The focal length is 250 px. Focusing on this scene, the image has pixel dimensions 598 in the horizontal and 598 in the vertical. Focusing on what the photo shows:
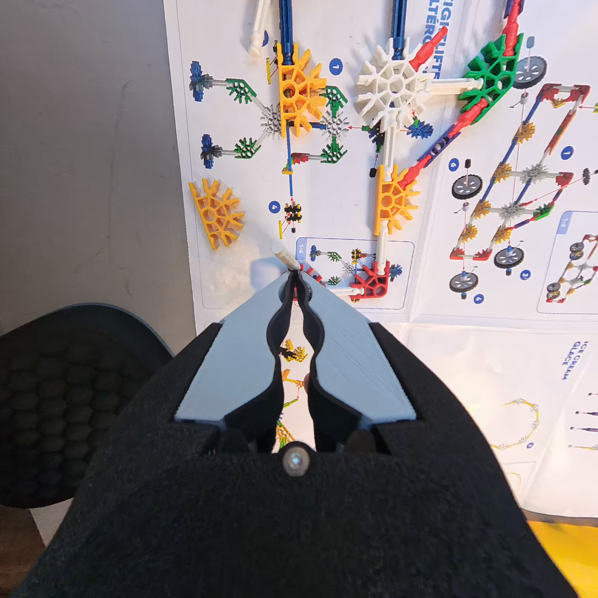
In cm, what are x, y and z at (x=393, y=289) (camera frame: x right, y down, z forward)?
(6.3, -0.6, 16.6)

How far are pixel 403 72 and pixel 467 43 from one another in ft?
0.110

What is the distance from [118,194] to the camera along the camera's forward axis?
0.464 feet

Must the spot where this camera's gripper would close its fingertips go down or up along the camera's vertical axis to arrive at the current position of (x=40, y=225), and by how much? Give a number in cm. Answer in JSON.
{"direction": "up", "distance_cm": 2.8}

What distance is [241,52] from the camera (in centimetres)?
12.3

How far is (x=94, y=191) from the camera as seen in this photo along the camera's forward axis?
0.140 meters

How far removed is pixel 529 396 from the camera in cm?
19.6

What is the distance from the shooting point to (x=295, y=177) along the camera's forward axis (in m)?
0.142

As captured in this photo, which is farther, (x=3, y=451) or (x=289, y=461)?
(x=3, y=451)

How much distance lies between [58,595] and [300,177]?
0.520 ft

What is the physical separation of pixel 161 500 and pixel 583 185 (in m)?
0.242

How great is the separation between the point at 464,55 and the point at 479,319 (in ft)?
0.493

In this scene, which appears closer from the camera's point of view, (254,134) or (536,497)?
(254,134)

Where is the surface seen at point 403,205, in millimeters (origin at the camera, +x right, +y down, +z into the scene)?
(60, -54, 144)

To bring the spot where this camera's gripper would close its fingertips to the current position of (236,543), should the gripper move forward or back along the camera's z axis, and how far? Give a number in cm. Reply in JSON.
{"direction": "back", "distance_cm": 11.1}

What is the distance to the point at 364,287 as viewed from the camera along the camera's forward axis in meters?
0.161

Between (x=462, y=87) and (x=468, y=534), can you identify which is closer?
(x=468, y=534)

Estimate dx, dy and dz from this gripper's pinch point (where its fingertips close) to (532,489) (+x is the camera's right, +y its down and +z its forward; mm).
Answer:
(211, 187, 75)

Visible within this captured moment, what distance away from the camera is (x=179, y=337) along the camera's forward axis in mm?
171

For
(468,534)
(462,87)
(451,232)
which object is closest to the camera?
(468,534)

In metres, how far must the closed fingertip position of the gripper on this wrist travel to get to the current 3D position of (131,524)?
0.125

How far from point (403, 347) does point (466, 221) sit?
115 mm

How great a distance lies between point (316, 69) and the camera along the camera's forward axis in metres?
0.122

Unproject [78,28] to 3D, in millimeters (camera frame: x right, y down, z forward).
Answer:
(-103, -127, 118)

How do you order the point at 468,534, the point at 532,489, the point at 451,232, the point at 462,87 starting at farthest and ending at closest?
1. the point at 532,489
2. the point at 451,232
3. the point at 462,87
4. the point at 468,534

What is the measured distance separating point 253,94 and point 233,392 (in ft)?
0.474

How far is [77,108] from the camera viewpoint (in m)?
0.128
